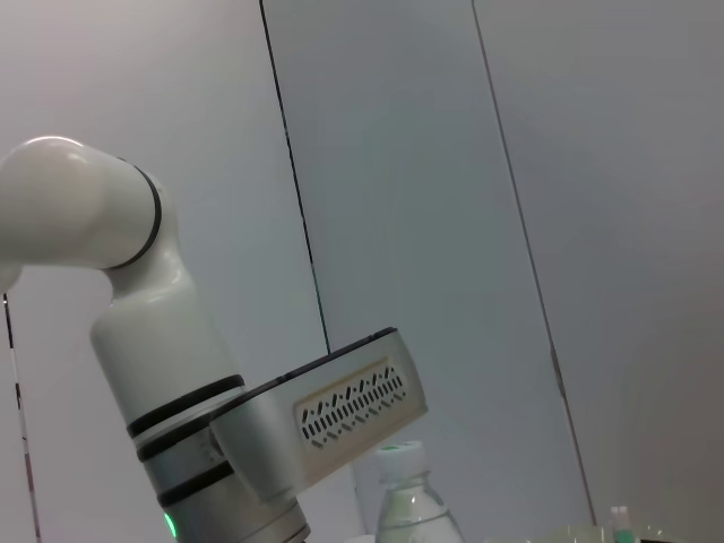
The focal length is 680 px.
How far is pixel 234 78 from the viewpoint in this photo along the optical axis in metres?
1.05

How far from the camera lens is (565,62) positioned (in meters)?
0.66

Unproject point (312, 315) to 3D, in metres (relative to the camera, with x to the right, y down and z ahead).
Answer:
(-0.085, 0.063, 1.026)

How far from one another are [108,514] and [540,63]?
0.70 metres

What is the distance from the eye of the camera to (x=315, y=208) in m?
1.03

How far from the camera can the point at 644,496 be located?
62.0 cm

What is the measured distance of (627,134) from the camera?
61.0cm

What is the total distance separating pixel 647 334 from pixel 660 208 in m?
0.11

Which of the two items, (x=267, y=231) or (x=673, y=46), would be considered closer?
(x=673, y=46)

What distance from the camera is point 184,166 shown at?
0.97m

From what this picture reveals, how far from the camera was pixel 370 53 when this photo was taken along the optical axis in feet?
2.94

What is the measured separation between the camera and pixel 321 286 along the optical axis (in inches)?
40.65

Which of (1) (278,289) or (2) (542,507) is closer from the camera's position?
(2) (542,507)

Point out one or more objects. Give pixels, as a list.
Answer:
- clear bottle (407,502)

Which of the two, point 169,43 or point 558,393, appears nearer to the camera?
point 558,393

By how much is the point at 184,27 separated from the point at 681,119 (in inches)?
28.91

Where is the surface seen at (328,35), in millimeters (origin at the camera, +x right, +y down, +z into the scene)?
(-58, -335, 971)

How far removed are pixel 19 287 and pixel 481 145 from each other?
22.35 inches
